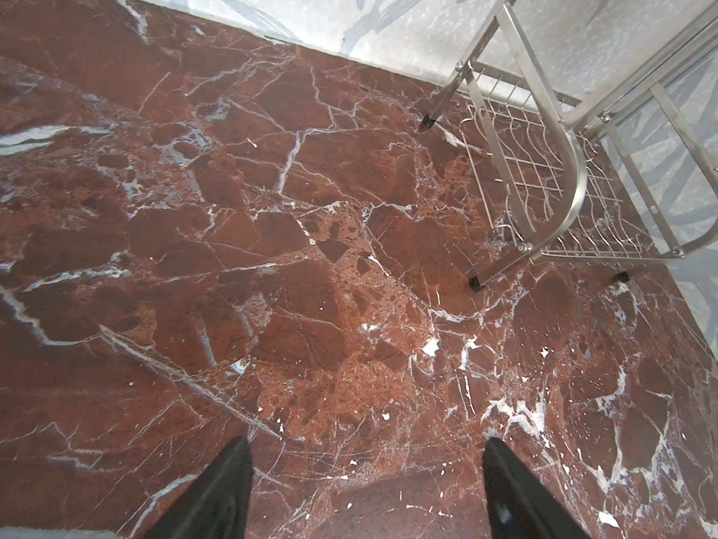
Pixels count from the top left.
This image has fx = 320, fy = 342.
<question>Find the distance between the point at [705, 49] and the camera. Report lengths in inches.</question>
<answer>about 21.7 inches</answer>
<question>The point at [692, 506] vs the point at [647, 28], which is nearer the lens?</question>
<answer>the point at [692, 506]</answer>
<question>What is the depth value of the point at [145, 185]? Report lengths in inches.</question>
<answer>about 10.6 inches</answer>
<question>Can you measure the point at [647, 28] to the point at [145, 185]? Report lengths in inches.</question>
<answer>about 30.7 inches</answer>
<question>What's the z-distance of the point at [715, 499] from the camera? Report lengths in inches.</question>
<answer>about 15.0 inches</answer>
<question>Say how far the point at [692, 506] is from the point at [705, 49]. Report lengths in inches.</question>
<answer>about 27.3 inches</answer>
